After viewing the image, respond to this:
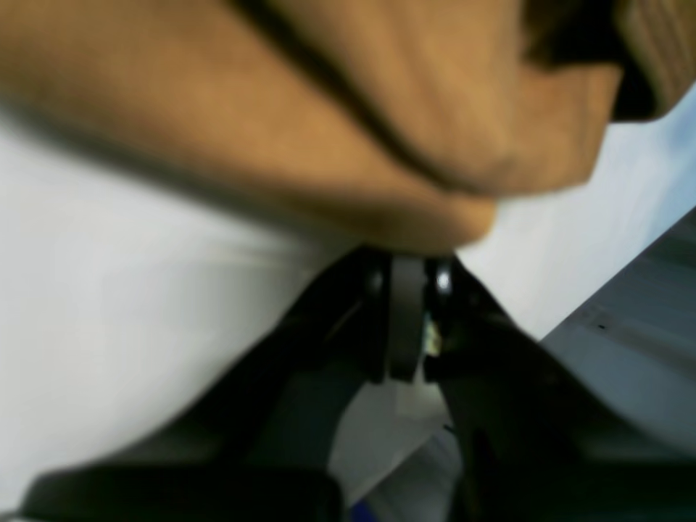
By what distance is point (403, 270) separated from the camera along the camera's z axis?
0.091 m

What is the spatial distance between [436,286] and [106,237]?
0.072 meters

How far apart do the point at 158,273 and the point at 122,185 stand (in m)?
0.021

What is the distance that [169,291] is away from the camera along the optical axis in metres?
0.101

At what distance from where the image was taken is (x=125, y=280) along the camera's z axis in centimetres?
9.6

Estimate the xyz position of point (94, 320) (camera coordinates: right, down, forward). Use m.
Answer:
(-0.057, 0.014, 0.097)

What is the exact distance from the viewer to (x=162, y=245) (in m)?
0.096

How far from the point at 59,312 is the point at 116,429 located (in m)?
0.038

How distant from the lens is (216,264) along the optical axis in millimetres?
103

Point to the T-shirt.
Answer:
[364, 117]

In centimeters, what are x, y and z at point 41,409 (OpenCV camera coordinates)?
(-7.1, 3.5, 10.1)

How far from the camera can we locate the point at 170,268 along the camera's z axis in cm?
9.9

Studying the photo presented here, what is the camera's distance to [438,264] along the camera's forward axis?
3.66 inches

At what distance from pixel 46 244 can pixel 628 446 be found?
0.357 feet

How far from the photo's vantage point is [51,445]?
10.6 cm
